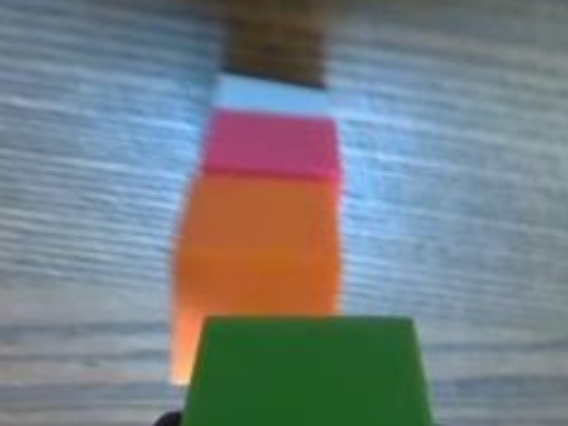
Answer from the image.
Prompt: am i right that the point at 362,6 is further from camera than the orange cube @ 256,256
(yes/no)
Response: Yes

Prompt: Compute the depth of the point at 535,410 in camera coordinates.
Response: It's roughly 23.5 centimeters from the lens.

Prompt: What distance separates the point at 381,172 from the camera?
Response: Depth: 19.9 centimeters.

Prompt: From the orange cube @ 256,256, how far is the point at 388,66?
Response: Best guess: 7.8 centimeters.

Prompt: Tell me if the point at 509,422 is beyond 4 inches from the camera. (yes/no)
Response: Yes

